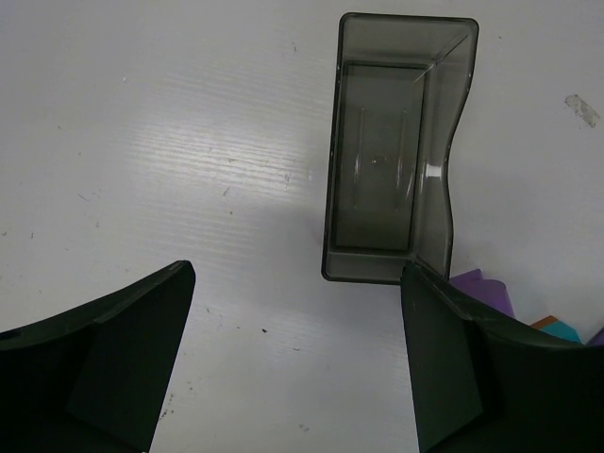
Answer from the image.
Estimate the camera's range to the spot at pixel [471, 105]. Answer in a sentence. The spot at pixel [471, 105] lies at roughly 28 cm from the camera.
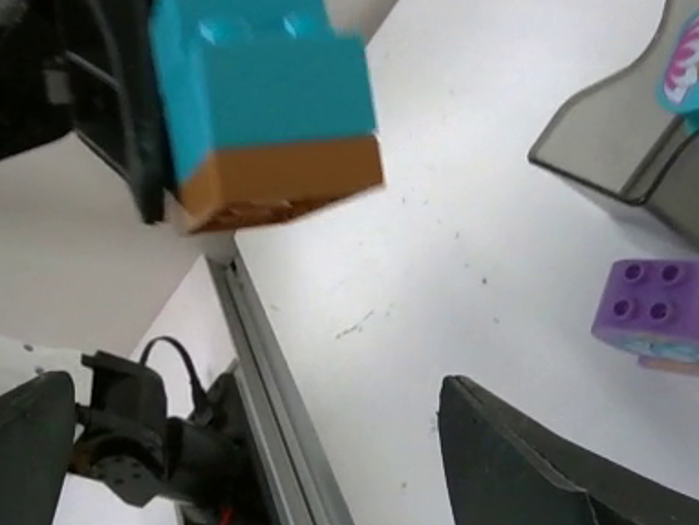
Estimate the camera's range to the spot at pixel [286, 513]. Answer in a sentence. The spot at pixel [286, 513] lies at roughly 49 cm from the camera.
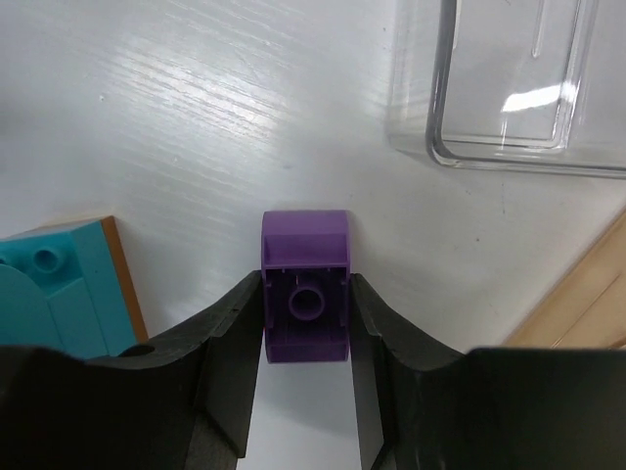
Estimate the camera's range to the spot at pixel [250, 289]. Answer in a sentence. The spot at pixel [250, 289] lies at roughly 12 cm from the camera.
